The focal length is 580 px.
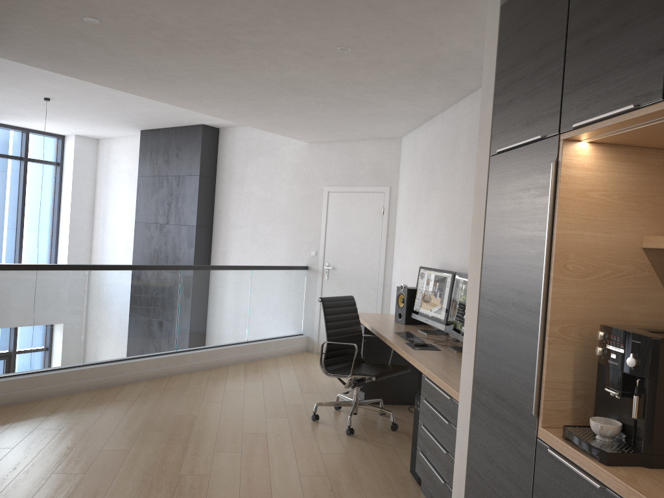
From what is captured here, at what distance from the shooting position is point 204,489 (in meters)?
3.27

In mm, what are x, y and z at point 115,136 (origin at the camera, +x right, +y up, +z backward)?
(-3789, 1965, -10045)

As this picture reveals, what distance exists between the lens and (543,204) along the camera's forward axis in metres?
2.14

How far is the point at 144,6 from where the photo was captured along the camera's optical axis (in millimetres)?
3235

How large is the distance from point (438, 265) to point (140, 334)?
2.89 m

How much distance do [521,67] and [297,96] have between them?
116 inches

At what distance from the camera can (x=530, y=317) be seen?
85.7 inches

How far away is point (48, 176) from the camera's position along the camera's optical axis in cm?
1028

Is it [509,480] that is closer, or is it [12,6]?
[509,480]

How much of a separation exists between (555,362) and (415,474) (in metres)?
1.82

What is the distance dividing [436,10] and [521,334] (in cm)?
177

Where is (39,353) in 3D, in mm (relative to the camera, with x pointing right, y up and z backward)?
(-2419, -862, -4762)

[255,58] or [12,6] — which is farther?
[255,58]

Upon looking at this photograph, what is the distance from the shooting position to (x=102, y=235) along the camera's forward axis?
10349 mm

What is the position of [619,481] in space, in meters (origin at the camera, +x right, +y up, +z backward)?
(0.81, -0.65, -1.61)

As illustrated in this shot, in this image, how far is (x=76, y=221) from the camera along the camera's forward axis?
33.7ft

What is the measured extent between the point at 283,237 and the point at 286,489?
4.68m

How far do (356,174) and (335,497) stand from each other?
444 cm

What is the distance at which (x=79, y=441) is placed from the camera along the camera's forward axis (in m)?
3.85

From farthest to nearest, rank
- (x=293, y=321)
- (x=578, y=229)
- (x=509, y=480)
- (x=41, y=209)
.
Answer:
(x=41, y=209)
(x=293, y=321)
(x=509, y=480)
(x=578, y=229)

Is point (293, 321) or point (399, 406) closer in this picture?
point (399, 406)

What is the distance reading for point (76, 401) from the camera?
4700 millimetres

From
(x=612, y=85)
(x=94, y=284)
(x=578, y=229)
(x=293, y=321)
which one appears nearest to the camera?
(x=612, y=85)
